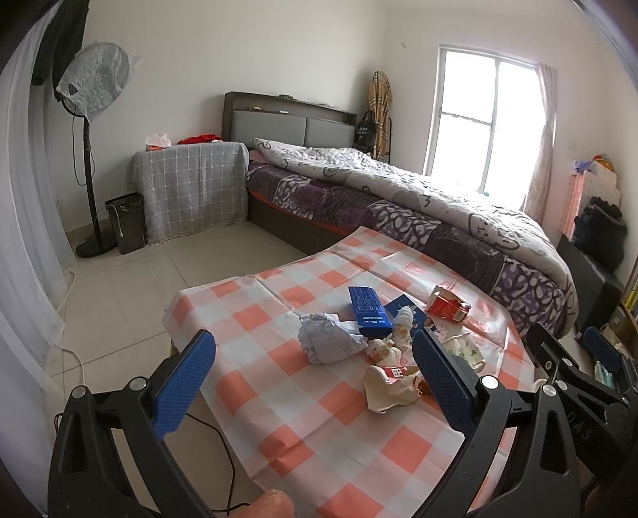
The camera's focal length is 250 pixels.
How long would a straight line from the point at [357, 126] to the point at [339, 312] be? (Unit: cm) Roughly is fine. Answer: approximately 255 cm
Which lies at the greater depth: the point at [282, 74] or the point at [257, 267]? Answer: the point at [282, 74]
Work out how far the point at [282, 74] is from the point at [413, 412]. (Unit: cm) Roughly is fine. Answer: approximately 233 cm
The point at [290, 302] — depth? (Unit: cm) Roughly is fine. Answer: approximately 48 cm
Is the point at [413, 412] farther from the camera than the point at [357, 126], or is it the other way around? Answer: the point at [357, 126]
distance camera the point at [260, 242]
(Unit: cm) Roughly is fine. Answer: approximately 130 cm
